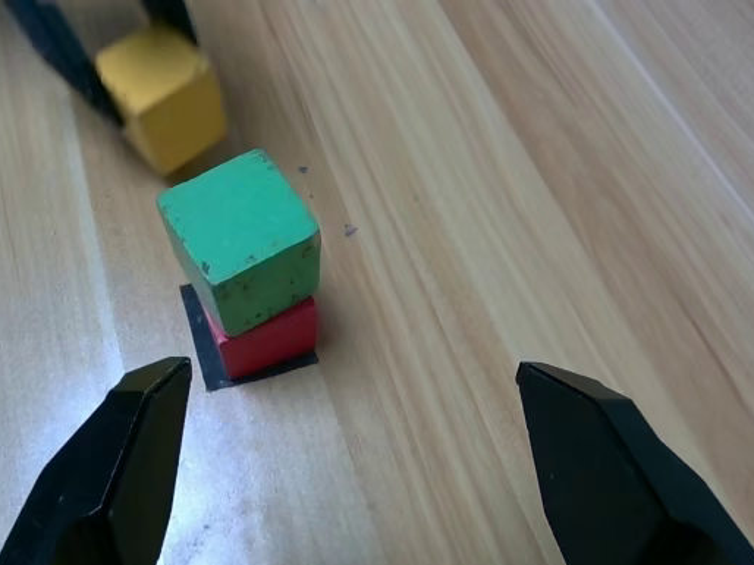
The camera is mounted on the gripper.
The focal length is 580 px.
If this photo were flipped upside down, would the green block near (244, 234) appear below the yellow block near (159, 79)?
no

From the camera's view, does putting your hand on the left side of the yellow block near (159, 79) and pushing move the yellow block near (159, 79) toward the red block near (286, 336)?
yes

Suppose something hits the yellow block near (159, 79) on the side opposite the red block near (286, 336). Does the yellow block near (159, 79) move right or left in the image?
right

